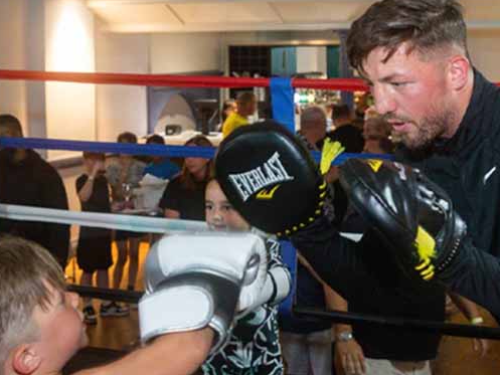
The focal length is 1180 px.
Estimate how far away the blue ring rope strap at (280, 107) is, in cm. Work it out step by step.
Opposite edges: (286, 77), (290, 130)
Physical size ≈ 14.3 cm
Apparent size = √((290 − 286)² + (130 − 77)²) = 53 px
Distance from the camera = focal length × physical size ÷ apparent size = 1180 × 14.3 ÷ 53 = 318.4 cm
